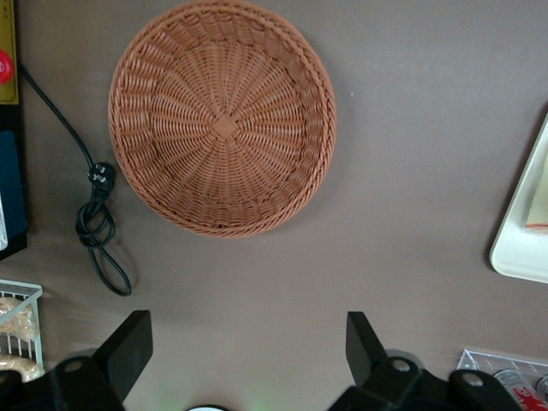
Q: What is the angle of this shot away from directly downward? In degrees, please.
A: ~18°
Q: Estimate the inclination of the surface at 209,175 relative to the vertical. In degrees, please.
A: ~89°
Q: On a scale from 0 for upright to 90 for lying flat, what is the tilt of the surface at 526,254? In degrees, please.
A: ~90°
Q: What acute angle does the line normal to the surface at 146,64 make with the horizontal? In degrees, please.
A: ~32°
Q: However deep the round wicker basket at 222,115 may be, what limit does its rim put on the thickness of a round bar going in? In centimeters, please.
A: ~27 cm
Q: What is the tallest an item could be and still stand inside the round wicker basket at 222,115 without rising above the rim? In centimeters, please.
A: ~4 cm
